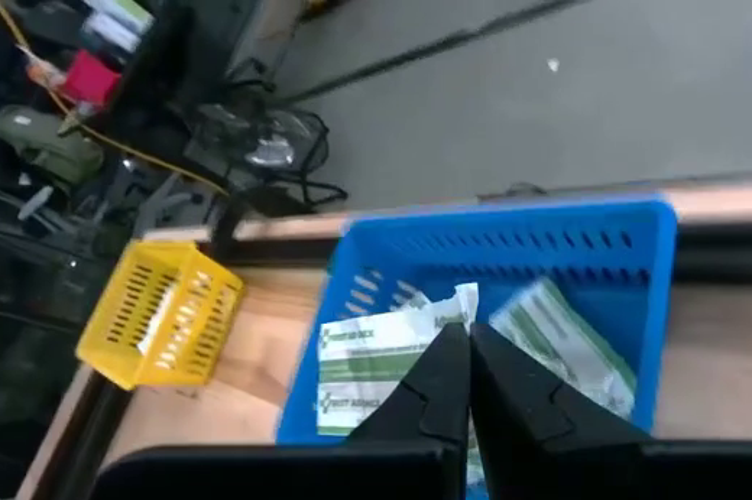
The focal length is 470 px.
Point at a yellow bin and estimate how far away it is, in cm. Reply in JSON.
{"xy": [164, 269], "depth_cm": 46.3}
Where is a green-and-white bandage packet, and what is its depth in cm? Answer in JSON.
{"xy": [537, 320], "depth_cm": 20.0}
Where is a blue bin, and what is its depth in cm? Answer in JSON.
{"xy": [597, 244], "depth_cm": 17.1}
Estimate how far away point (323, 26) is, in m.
2.874
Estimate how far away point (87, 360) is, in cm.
39.4
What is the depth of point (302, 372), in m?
0.216
